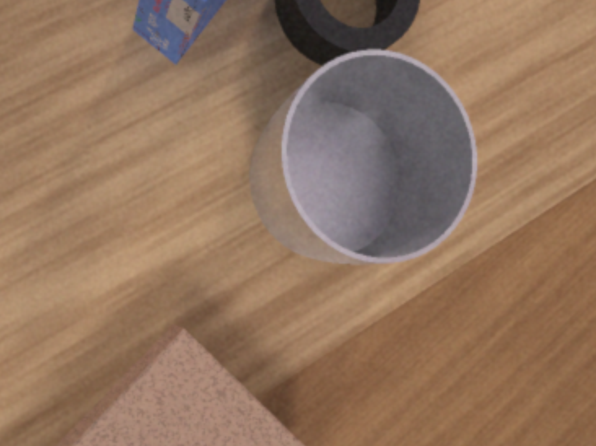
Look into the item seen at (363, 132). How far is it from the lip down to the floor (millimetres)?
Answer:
44
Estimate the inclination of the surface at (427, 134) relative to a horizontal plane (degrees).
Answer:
87
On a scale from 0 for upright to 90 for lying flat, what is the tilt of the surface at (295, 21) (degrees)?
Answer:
1
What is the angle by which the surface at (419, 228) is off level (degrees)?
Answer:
88
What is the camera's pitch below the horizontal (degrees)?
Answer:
70
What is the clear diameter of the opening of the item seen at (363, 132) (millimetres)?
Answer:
62
